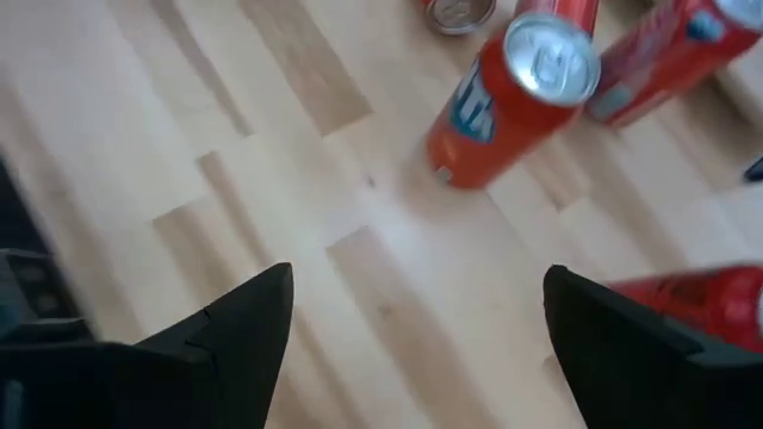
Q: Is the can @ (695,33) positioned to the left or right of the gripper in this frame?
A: right
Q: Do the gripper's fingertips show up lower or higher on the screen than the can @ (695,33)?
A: lower
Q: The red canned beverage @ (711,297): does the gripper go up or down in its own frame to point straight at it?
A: down
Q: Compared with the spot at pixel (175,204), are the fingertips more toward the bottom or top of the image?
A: bottom
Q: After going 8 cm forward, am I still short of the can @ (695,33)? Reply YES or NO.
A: YES
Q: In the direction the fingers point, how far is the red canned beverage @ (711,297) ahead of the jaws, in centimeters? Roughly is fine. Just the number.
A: 7
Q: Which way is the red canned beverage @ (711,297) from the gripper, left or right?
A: right
